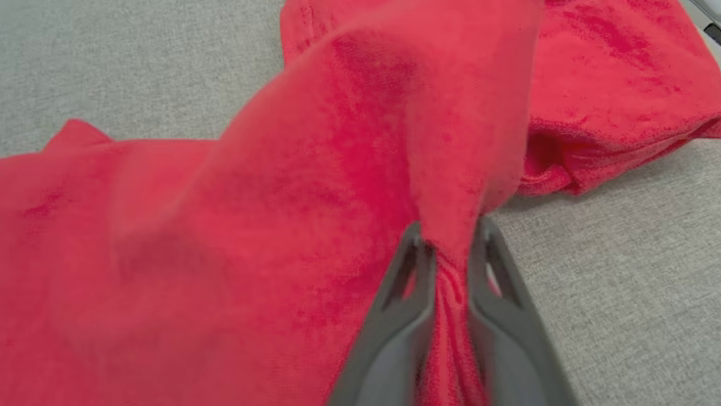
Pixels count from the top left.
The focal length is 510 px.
- depth at the spot at pixel <642, 107>: 17.8 cm.
- the spot at pixel <291, 45> / the spot at pixel <127, 183> distance: 9.8 cm.
- depth at the spot at pixel <564, 101>: 18.0 cm.
- the spot at pixel <642, 107>–the spot at pixel <704, 56> distance: 4.2 cm.
- far object the spot at pixel <127, 183> vs the spot at pixel <291, 45>: The spot at pixel <291, 45>.
- dist the spot at pixel <564, 101> to the spot at pixel <670, 384>: 10.6 cm.
- the spot at pixel <704, 56> depth: 18.7 cm.
